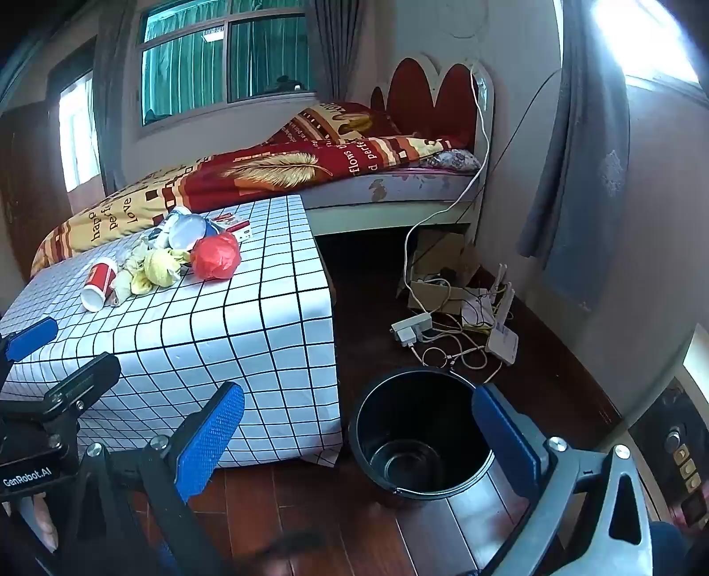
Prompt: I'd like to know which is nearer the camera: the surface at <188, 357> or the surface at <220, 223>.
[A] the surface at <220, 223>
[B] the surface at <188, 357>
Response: [B]

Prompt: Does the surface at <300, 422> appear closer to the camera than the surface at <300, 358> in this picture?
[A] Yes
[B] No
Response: [B]

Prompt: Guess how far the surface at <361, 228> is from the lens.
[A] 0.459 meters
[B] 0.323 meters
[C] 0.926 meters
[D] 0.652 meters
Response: [C]

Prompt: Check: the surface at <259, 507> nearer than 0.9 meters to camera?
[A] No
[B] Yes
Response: [B]

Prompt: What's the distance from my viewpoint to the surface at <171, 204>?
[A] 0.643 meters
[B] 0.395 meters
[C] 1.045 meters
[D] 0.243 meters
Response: [A]

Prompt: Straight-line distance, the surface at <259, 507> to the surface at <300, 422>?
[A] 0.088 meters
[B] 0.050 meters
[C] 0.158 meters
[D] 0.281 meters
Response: [D]

